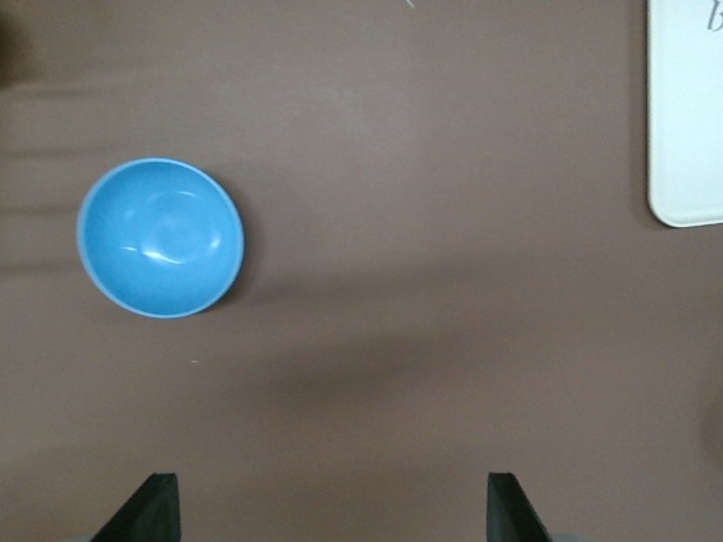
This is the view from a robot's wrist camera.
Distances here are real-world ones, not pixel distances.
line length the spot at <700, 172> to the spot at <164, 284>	521 mm
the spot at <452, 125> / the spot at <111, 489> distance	494 mm
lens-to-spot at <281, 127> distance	479 mm
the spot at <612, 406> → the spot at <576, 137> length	278 mm
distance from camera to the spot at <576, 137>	494 mm
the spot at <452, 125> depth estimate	486 mm
